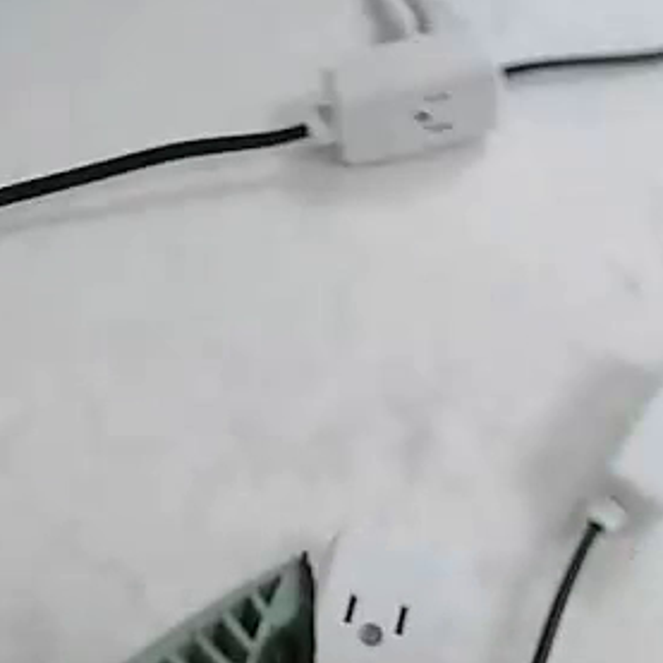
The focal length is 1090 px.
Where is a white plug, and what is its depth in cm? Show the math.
Pixel: (415, 96)
Edge pixels: (324, 117), (499, 76)
Size in the image = √((499 − 324)² + (117 − 76)²) = 180 px
Real size ≈ 4.9 cm
Distance from the camera = focal length × real size ÷ size in the image = 1090 × 4.9 ÷ 180 = 29.7 cm
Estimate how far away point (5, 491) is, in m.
0.26
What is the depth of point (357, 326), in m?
0.27
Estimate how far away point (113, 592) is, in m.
0.25
